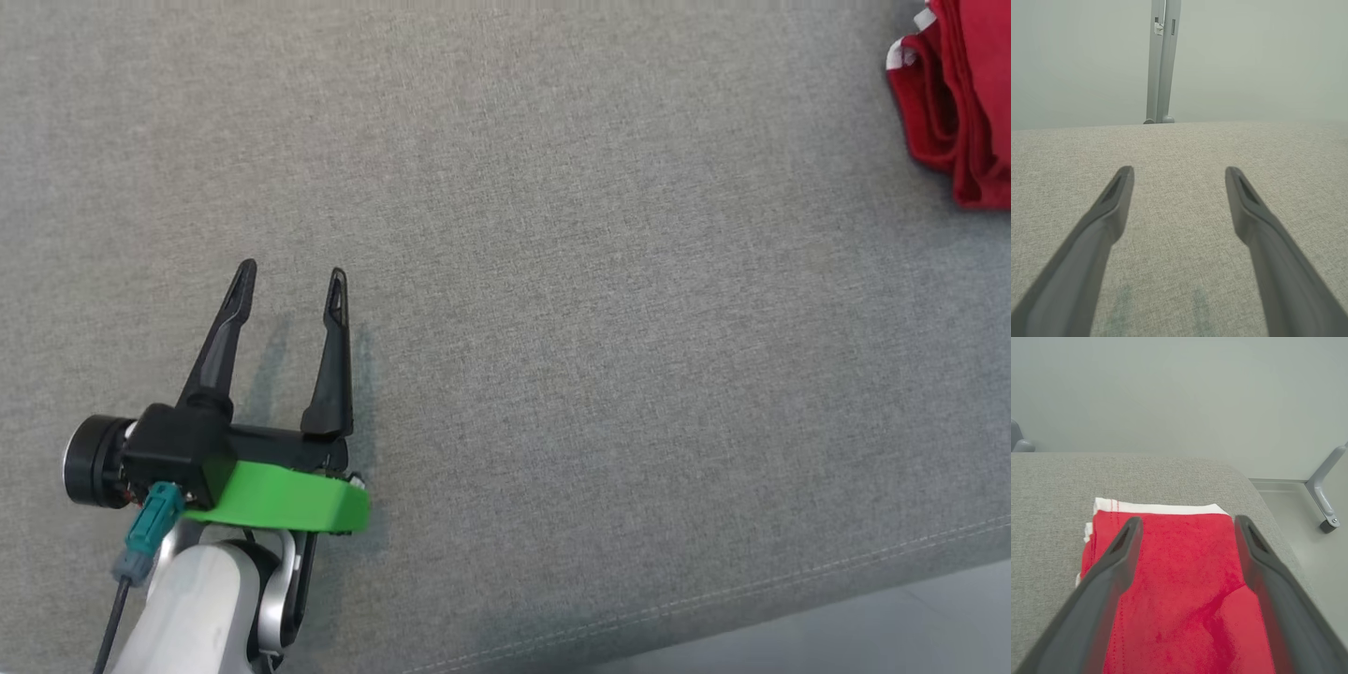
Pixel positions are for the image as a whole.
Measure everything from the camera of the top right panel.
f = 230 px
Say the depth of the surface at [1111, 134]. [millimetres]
296 mm
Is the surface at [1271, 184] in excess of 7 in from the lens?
yes
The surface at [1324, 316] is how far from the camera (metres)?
0.055 m
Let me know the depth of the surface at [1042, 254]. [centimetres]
15.4 cm
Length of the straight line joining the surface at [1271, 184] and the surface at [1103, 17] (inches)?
18.0 in
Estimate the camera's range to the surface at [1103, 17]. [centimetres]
44.7 cm
